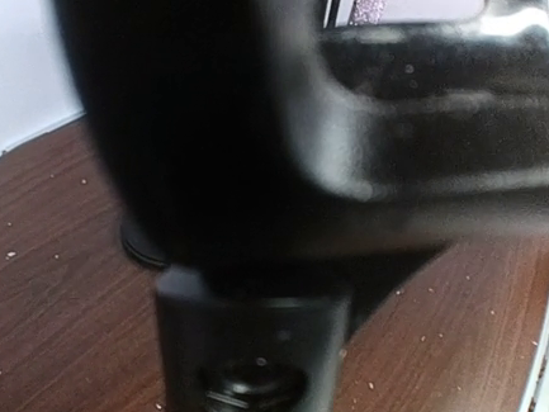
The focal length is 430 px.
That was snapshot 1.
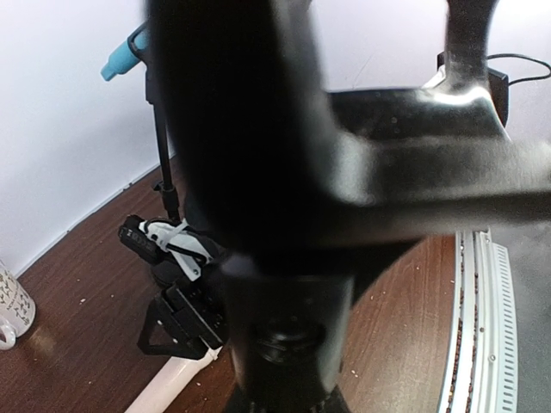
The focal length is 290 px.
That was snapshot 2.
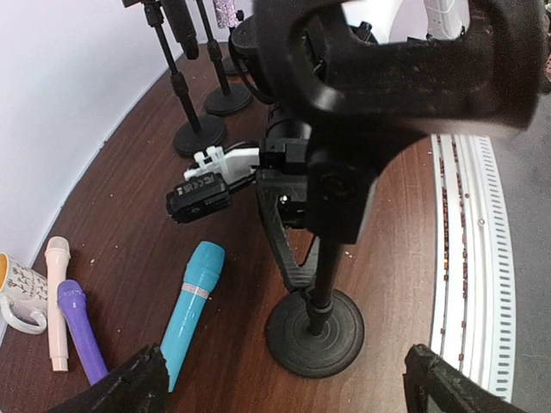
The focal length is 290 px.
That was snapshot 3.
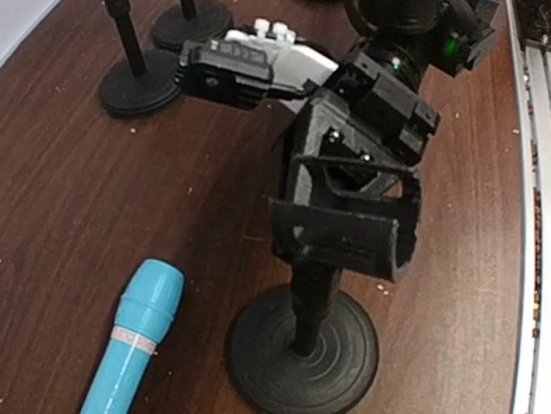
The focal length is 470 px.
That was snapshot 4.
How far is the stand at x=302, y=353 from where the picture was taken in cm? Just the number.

33.3

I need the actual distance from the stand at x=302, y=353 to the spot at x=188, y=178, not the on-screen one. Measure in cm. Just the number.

21.1

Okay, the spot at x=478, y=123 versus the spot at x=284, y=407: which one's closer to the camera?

spot at x=284, y=407

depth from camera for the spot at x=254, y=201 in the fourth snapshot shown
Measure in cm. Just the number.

43.4

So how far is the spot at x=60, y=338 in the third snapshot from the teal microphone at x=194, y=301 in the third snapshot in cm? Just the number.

24.6

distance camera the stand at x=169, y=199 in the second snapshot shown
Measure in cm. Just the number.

35.9

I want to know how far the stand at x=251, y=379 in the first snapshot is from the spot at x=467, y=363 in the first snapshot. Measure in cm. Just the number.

43.2

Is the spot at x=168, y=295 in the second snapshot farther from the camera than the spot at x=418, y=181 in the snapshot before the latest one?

No

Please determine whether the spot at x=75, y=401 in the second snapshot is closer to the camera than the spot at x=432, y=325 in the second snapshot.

Yes

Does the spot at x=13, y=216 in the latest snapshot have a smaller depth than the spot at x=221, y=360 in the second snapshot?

No

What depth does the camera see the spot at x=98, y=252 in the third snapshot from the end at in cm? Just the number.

45.3

